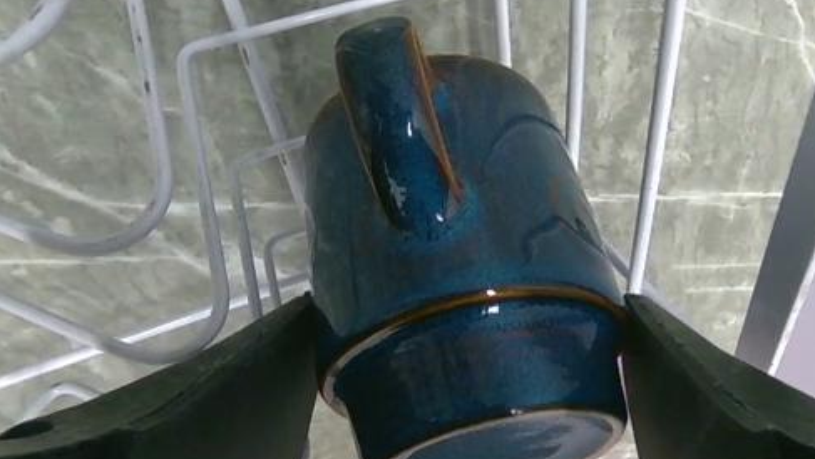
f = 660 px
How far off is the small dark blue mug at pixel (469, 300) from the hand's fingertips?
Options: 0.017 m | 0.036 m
0.036 m
